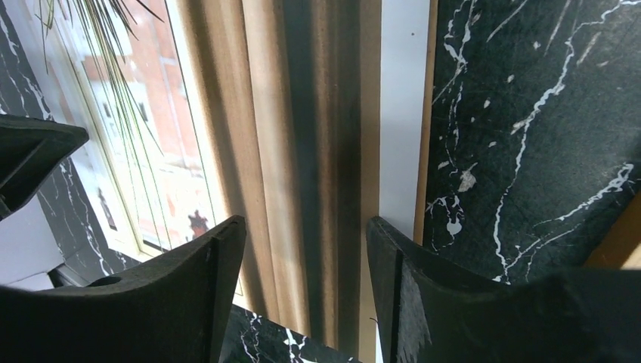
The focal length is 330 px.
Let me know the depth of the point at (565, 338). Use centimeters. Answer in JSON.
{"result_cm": 3.5}

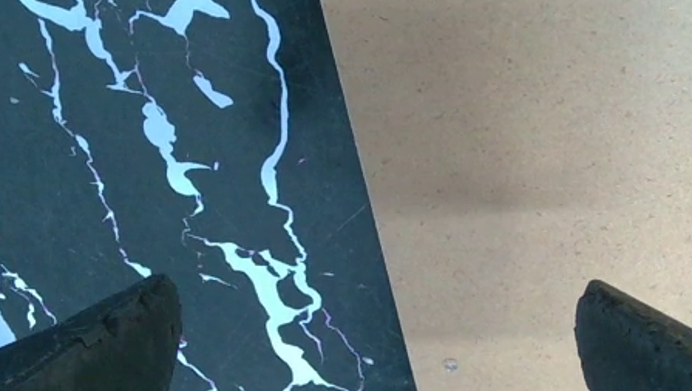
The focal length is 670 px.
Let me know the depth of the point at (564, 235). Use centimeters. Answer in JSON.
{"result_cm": 17.3}

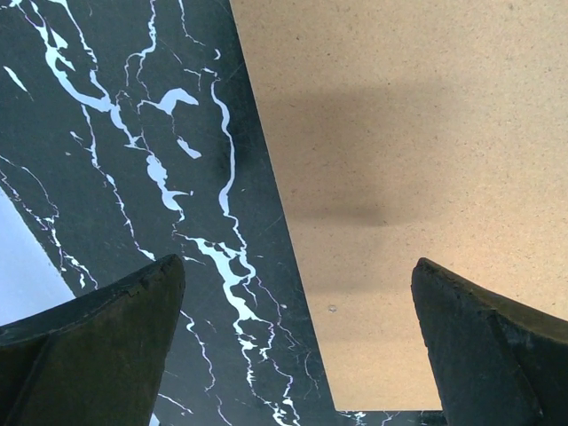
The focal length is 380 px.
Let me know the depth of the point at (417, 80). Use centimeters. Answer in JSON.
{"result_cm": 13.2}

